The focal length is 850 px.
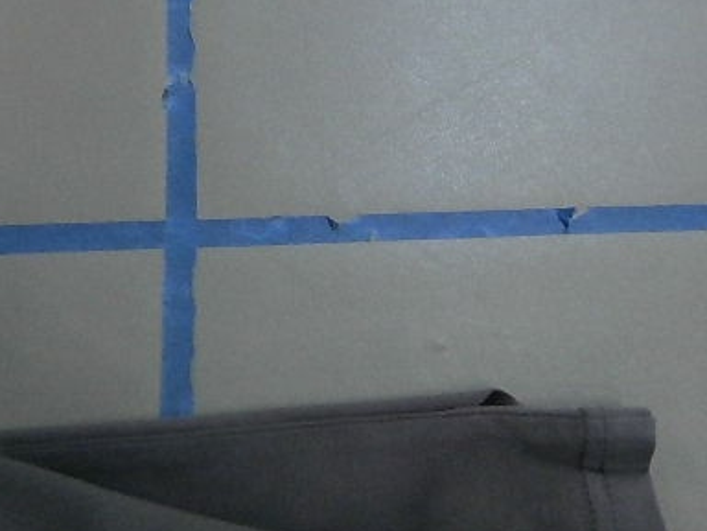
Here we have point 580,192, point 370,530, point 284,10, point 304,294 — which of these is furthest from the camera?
point 284,10

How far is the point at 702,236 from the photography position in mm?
290

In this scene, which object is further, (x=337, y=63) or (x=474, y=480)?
(x=337, y=63)

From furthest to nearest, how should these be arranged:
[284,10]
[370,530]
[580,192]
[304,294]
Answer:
[284,10], [580,192], [304,294], [370,530]

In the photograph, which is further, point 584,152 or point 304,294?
point 584,152

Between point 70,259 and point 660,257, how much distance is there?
19.3 cm

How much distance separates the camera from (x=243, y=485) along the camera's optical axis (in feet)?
0.80

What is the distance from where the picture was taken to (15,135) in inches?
11.29

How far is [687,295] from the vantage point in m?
0.28

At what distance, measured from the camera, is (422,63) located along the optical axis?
1.022ft

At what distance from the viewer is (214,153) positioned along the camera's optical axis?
28.9 cm

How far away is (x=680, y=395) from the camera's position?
0.27 meters

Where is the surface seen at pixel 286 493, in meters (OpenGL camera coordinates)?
(-0.019, -0.064, -0.244)

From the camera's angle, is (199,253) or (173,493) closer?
(173,493)

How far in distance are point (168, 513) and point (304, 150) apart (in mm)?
125

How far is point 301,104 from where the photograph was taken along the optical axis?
300 mm

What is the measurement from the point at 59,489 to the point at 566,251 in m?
0.17

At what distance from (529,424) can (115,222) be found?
0.14 m

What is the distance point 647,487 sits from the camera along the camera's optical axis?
252 mm

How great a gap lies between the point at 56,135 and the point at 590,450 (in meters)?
0.20

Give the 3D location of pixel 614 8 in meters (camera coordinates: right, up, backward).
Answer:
(0.103, 0.102, -0.330)

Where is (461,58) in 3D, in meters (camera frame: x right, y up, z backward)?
(0.040, 0.078, -0.314)

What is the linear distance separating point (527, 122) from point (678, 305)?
0.08 m
